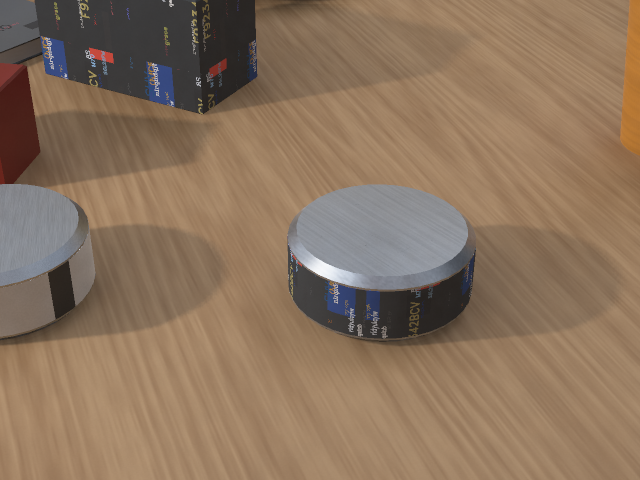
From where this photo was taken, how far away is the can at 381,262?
0.451 metres
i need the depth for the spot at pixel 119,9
0.639 metres
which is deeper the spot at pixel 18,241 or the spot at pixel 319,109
the spot at pixel 319,109
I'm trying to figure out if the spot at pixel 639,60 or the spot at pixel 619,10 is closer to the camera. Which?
the spot at pixel 639,60
